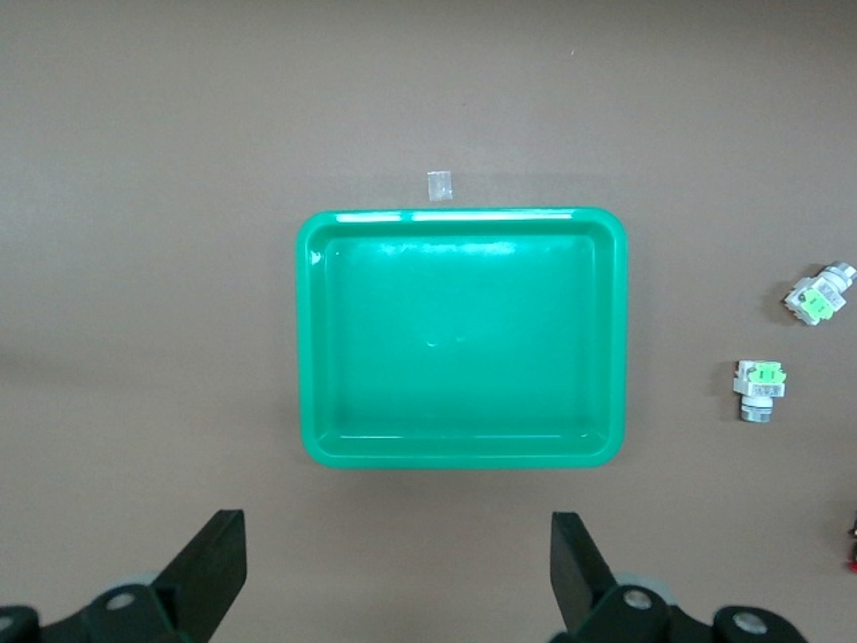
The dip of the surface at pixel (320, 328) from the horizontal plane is 69 deg.
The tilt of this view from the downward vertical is 6 deg.
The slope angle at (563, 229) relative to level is 55 deg.
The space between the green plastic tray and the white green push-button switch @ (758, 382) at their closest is 12.5 centimetres.
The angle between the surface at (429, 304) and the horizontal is 0 deg.
